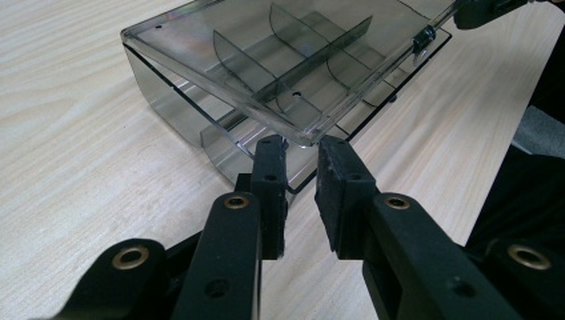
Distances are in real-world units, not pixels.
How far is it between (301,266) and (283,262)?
0.40 inches

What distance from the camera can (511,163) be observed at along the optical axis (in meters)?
0.285

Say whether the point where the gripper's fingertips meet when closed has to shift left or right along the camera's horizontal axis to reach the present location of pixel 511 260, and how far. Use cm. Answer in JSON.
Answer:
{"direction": "right", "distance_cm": 3.6}

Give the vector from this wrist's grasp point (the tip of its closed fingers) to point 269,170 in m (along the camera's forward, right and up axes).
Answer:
(-0.024, -0.014, -0.001)

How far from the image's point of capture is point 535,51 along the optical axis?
30.6 centimetres

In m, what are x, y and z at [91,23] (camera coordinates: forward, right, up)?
(0.218, -0.146, 0.104)

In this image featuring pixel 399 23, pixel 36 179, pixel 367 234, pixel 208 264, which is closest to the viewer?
pixel 208 264

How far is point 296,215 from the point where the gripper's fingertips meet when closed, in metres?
0.062

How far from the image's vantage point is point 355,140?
0.657 ft

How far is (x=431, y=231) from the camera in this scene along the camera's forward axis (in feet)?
0.210

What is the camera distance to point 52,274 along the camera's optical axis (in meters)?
0.132

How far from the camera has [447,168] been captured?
20.3cm

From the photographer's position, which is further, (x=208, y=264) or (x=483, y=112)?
(x=483, y=112)

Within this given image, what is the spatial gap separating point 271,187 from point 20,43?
0.229 meters

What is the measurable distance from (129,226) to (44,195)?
48mm

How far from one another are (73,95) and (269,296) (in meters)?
0.172

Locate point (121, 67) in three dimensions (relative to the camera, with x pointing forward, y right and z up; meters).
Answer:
(0.201, -0.113, 0.065)

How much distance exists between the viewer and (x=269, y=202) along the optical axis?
0.268ft

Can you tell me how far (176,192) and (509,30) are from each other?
38.7 centimetres

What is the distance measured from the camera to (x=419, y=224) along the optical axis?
0.067m

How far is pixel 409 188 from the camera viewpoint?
18.9 centimetres

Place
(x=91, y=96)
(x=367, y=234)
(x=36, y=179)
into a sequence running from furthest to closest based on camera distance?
(x=91, y=96) → (x=36, y=179) → (x=367, y=234)

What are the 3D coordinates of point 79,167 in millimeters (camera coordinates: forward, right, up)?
(159, -113, -4)

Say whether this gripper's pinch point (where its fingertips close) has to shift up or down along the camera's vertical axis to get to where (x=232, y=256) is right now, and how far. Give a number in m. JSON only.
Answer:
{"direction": "down", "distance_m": 0.018}

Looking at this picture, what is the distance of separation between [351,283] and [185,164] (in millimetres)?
114

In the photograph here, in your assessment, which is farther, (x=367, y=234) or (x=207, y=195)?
(x=207, y=195)
